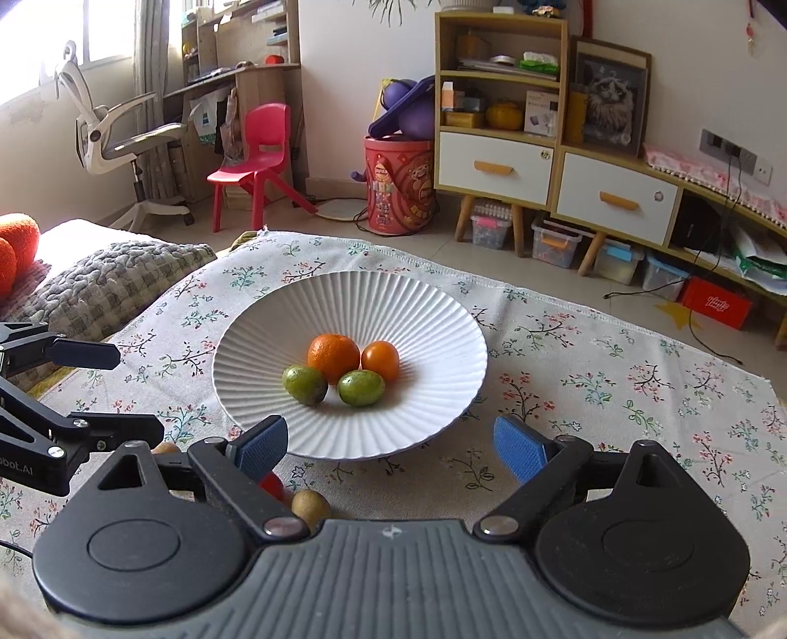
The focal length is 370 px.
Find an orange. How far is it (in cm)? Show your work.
Location: (334, 356)
Edges: (314, 339), (350, 370)
Size in the image = √((350 − 314)² + (370 − 339)²) = 48 px
Actual size ≈ 3.7 cm
Distance from the camera = focal length × actual size / size in the image = 370 × 3.7 / 48 = 28.5 cm
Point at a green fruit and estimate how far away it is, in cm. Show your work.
Location: (359, 387)
Edges: (336, 388), (384, 388)
Size in the image = 384 − 336 = 48 px
Actual size ≈ 3.4 cm
Distance from the camera = focal length × actual size / size in the image = 370 × 3.4 / 48 = 26.2 cm
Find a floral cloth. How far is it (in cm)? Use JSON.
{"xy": [580, 371], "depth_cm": 30.5}
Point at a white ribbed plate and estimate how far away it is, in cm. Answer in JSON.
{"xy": [438, 340], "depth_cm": 29.9}
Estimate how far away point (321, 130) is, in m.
1.479
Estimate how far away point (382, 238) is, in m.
1.281
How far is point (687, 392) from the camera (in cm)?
27.6
